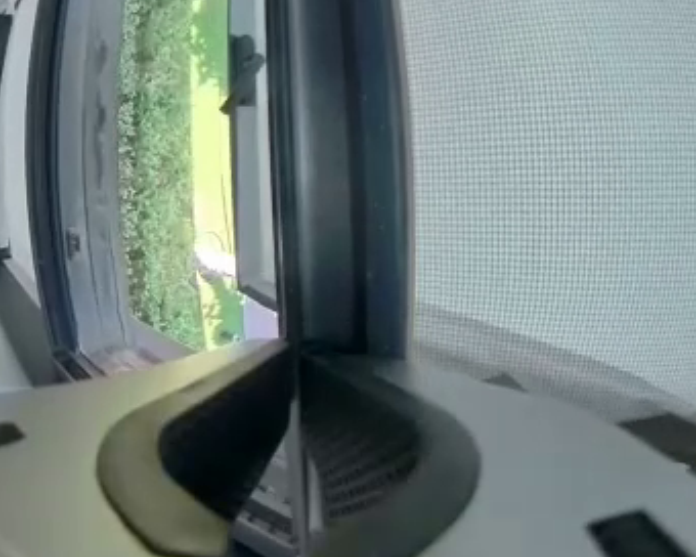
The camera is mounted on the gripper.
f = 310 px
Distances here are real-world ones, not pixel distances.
Can you measure point (x=531, y=314) to point (x=21, y=277)?

It's about 1.016 m.

If I'm looking through this camera, how far away is point (x=31, y=121)?

Maybe 0.194 m.

Can you measure point (x=238, y=211) to point (x=508, y=21)?

Around 0.453 m.

Between point (x=238, y=211) and point (x=531, y=314), what's closest to the camera?

Point (x=531, y=314).

How far apart, point to point, are point (x=80, y=306) and point (x=31, y=121)?

Somewhere around 0.222 m.

